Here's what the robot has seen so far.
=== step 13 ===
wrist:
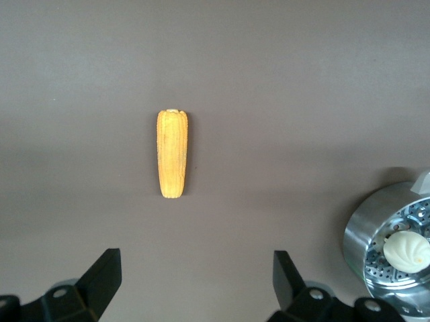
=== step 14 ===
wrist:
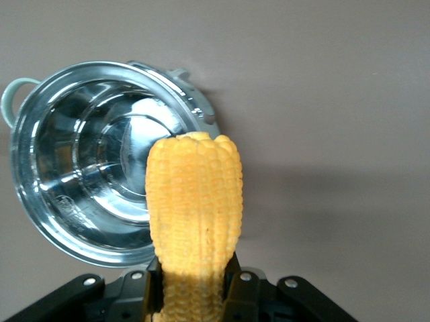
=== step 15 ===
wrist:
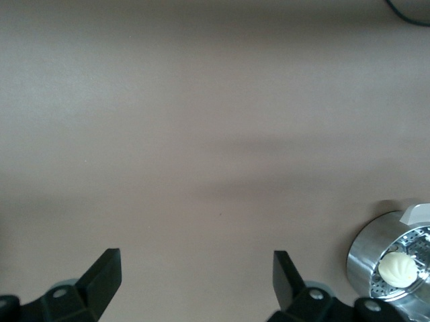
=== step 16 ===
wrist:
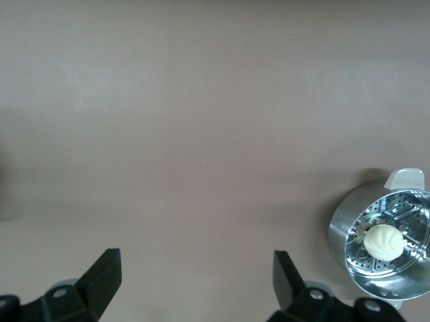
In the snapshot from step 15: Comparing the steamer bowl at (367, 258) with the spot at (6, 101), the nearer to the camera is the spot at (6, 101).
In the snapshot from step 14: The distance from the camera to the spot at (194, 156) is 12.2 centimeters.
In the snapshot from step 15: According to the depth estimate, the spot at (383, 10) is 50.1 centimeters from the camera.
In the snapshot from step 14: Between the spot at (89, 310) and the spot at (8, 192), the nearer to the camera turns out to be the spot at (89, 310).
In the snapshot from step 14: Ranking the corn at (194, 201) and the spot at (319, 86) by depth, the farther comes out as the spot at (319, 86).
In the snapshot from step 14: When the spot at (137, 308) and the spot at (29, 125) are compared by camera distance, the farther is the spot at (29, 125).
